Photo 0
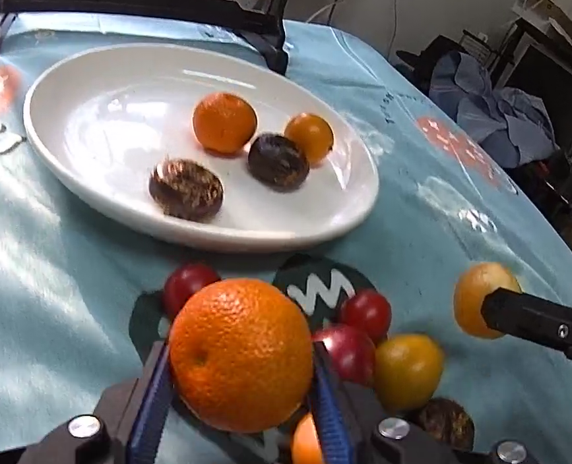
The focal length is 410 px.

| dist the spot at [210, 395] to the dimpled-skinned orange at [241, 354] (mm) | 14 |
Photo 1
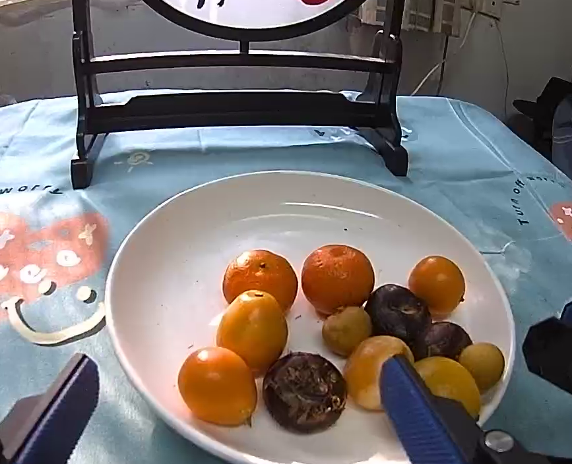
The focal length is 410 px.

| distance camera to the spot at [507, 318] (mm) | 229 |
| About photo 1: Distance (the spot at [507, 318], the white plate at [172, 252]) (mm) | 230 |
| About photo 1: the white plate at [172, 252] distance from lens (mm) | 273 |
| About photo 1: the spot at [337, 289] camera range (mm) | 237 |
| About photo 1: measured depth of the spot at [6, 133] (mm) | 442 |
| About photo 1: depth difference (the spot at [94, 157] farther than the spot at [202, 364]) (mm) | 214 |
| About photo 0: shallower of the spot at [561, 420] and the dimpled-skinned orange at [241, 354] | dimpled-skinned orange at [241, 354] |
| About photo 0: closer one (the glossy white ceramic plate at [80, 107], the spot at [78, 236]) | spot at [78, 236] |
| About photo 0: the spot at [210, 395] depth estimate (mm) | 96 |
